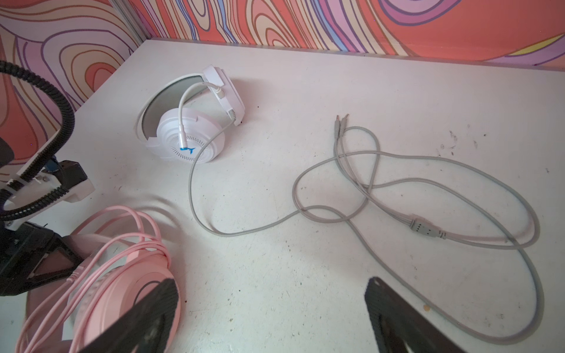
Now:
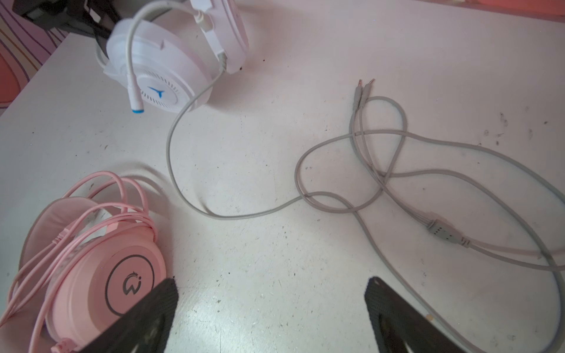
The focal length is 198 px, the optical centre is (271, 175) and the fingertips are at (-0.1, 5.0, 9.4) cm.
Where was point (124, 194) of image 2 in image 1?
[140, 225]
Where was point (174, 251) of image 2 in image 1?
[186, 276]
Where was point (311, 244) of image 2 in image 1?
[313, 254]
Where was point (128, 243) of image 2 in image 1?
[148, 266]
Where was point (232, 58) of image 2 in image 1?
[237, 112]
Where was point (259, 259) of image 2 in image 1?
[267, 273]
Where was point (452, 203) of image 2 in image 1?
[427, 204]
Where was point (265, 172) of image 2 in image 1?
[266, 195]
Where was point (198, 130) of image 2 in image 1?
[205, 166]
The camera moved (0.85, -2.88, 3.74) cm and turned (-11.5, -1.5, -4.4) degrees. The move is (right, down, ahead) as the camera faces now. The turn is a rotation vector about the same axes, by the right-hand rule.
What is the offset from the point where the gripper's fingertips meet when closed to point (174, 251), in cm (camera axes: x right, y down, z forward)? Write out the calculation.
Same point in image 1: (186, 276)
Lens distortion: small
Corrected for the turn = (186, 276) rotated by (11.5, 1.5, 4.4) degrees = (193, 223)
Disparity in y = 223 − 251 = -28 px
Pixels from centre = 223 − 175 = 48 px
Depth = (focal length × move down − pixels from centre × move ahead) ÷ disparity = (198 × (-2.88) − 48 × 3.74) ÷ (-28) = (-570.24 − 179.52) ÷ (-28) = -749.76 ÷ (-28) = 26.8 cm
Right of the camera ≈ -13.2 cm
Down from the camera ≈ 9.6 cm
Offset = (right, down, depth) − fingertips = (-13.2, 9.6, 26.8) − (-0.1, 5.0, 9.4) = (-13.1, 4.6, 17.4) cm
Would closing now pinch that exact spot? no
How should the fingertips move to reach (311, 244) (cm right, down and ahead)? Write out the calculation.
Same point in image 1: (313, 254)
Lens distortion: small
Corrected for the turn = (313, 254) rotated by (11.5, 1.5, 4.4) degrees = (311, 214)
Disparity in y = 214 − 244 = -30 px
Pixels from centre = 214 − 175 = 39 px
Depth = (focal length × move down − pixels from centre × move ahead) ÷ disparity = (198 × (-2.88) − 39 × 3.74) ÷ (-30) = (-570.24 − 145.86) ÷ (-30) = -716.1 ÷ (-30) = 23.9 cm
Right of the camera ≈ 4.8 cm
Down from the camera ≈ 7.8 cm
Offset = (right, down, depth) − fingertips = (4.8, 7.8, 23.9) − (-0.1, 5.0, 9.4) = (4.9, 2.8, 14.5) cm
Would closing now pinch that exact spot? no
